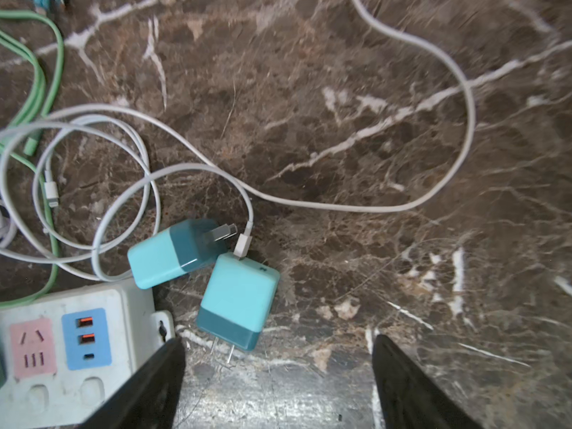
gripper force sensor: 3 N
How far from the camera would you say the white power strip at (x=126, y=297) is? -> 15.1 centimeters
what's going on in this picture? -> a brown marbled surface holds two teal plug adapters, some white and green cables and a white power strip, with dark gripper fingers at the bottom edge.
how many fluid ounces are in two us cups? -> there are 16 us fluid ounces in two us cups.
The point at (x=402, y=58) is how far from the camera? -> 16.3 centimeters
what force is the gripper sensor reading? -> the gripper force sensor reads 3 N.
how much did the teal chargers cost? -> can't tell from the photo
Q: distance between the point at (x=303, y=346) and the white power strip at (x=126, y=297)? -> 12.0 centimeters
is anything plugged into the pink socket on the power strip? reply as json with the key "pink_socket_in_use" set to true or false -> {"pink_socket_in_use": false}
